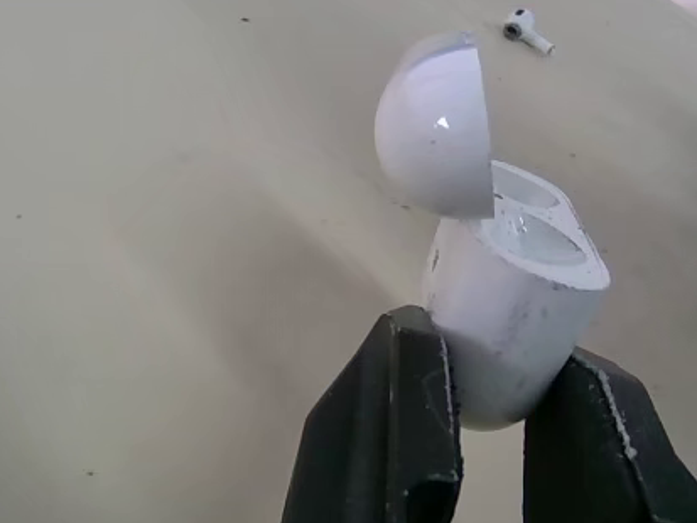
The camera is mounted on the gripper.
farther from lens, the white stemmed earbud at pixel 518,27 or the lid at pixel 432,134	The white stemmed earbud
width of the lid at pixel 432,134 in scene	13 mm
